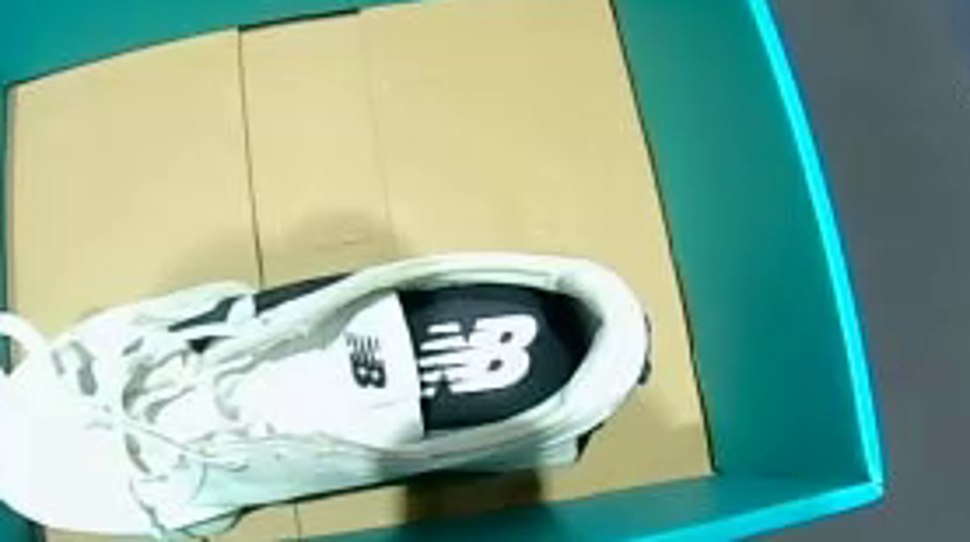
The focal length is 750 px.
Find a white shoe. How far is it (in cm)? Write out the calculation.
Pixel: (302, 382)
Opposite edges: (300, 285), (329, 493)
Apparent size = √((329 − 300)² + (493 − 285)²) = 210 px
Actual size ≈ 7.6 cm
Distance = focal length × actual size / apparent size = 750 × 7.6 / 210 = 27.1 cm
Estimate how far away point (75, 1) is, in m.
0.294
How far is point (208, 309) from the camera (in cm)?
27.8
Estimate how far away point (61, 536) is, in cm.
32.4
